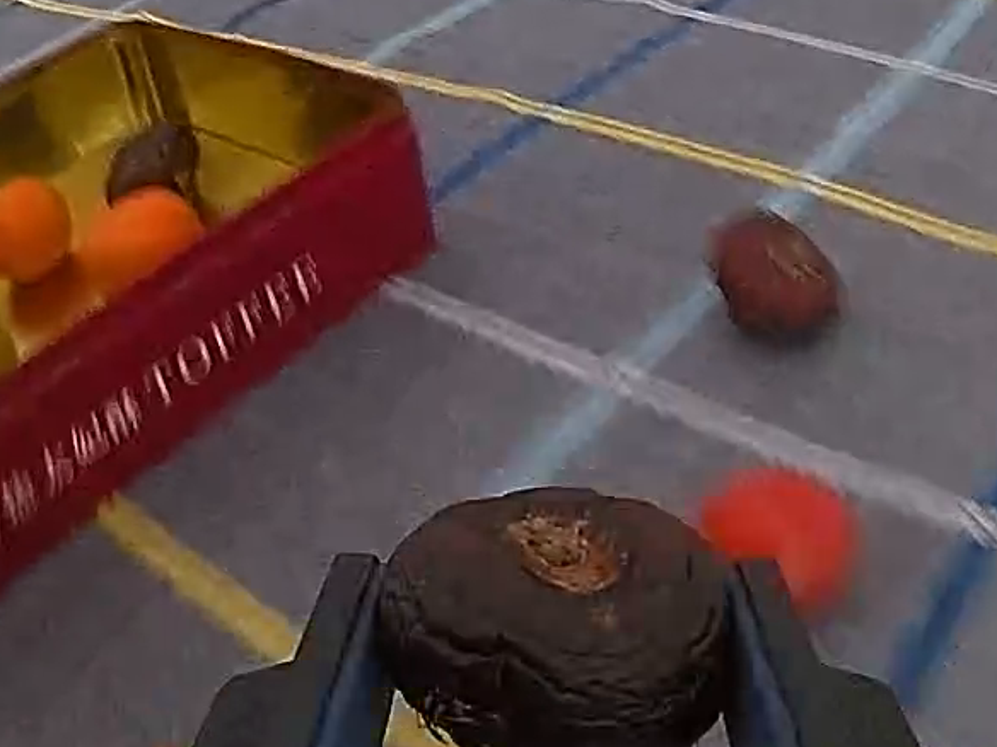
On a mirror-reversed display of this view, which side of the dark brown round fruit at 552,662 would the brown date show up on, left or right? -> left
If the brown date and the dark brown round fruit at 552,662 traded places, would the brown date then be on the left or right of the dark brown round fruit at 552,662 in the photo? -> left
